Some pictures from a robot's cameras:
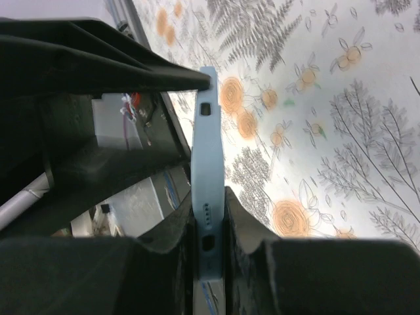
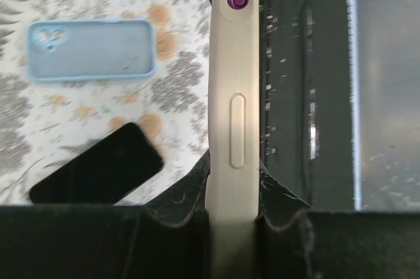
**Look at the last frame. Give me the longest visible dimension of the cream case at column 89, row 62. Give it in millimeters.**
154 millimeters.

